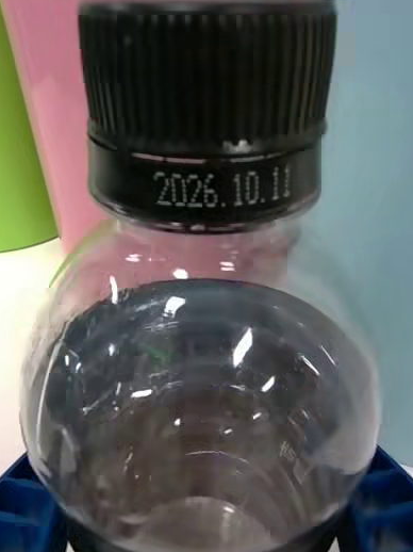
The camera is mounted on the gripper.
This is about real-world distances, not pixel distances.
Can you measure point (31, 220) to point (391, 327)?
0.282 m
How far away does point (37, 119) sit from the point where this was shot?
0.209 m
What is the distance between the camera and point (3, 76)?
0.270 m
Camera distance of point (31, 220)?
0.335 m
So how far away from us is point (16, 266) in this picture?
0.325 m
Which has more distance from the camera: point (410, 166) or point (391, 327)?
point (391, 327)
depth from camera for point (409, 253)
0.143 m
